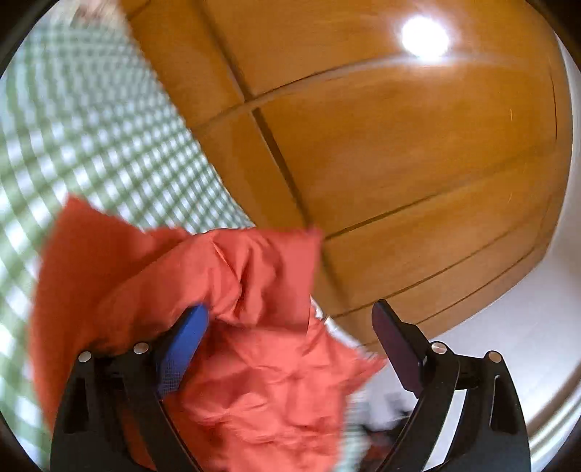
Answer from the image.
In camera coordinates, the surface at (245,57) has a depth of 32.8 cm.
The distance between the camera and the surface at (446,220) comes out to 61.8 cm.
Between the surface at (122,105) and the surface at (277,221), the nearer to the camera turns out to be the surface at (122,105).
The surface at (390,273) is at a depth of 73.0 cm.
